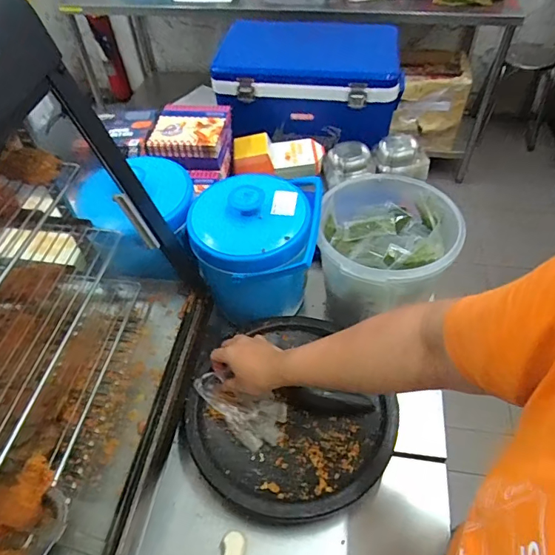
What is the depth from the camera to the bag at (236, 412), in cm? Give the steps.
Edges: (210, 371), (273, 446)
True size across the view ≈ 16.3 cm
Apparent size = √((273 − 210)² + (446 − 371)²) = 98 px
Focal length ≈ 460 px
Depth = focal length × true size ÷ apparent size = 460 × 16.3 ÷ 98 = 76.5 cm
